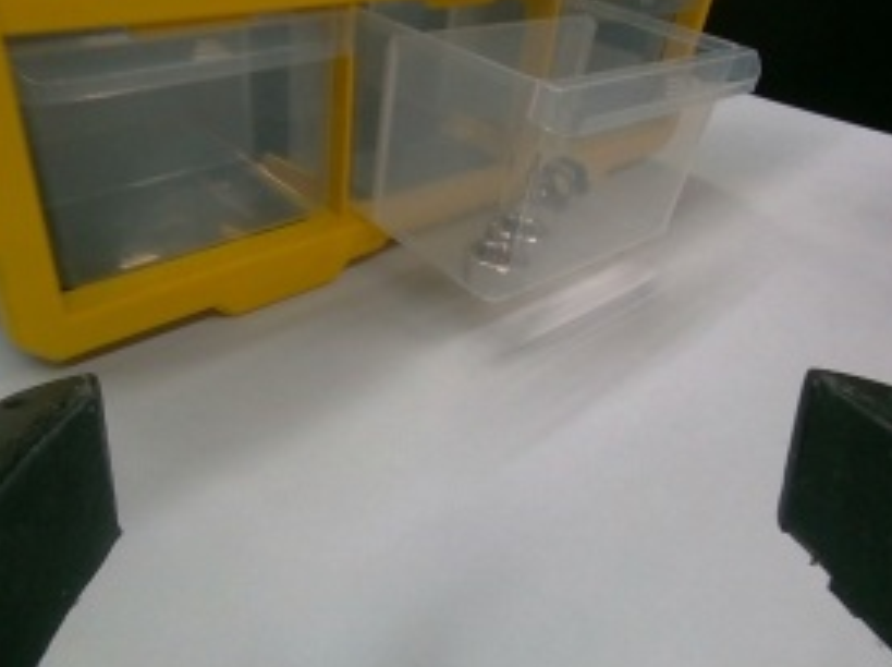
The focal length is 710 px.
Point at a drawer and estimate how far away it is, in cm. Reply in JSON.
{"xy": [550, 142], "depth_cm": 21.3}
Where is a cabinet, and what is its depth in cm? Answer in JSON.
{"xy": [178, 158], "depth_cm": 24.4}
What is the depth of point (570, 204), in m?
0.25
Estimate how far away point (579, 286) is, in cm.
31.6
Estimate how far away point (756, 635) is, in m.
0.18
